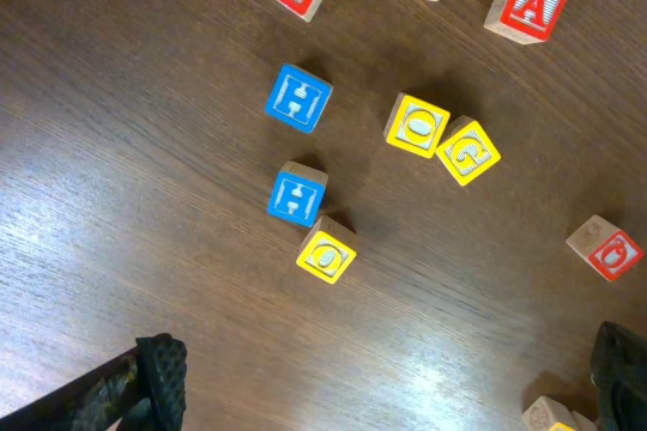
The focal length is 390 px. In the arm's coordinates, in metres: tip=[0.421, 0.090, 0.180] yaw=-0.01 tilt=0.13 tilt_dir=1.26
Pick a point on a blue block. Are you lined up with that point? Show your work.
Blue block: at (297, 192)
Where the gripper would land: (366, 176)
Error right in the image ≈ -0.042 m
Error up in the image ≈ -0.002 m
Image right, in the arm's axes = (cos(yaw), sin(yaw)) = (cos(-0.01), sin(-0.01)) = (1.000, -0.010)
Image up, in the arm's axes = (-sin(yaw), cos(yaw)) = (0.010, 1.000)
Move = error right × image right + error up × image up = -0.042 × (1.000, -0.010) + (-0.002) × (0.010, 1.000) = (-0.042, -0.002) m
Target = tip + move = (0.421, 0.090) + (-0.042, -0.002) = (0.379, 0.088) m
Distance to move = √((-0.042)² + (-0.002)²) = 0.042 m
Lined up (within 0.02 m)? 0.042 ≥ 0.02, so no
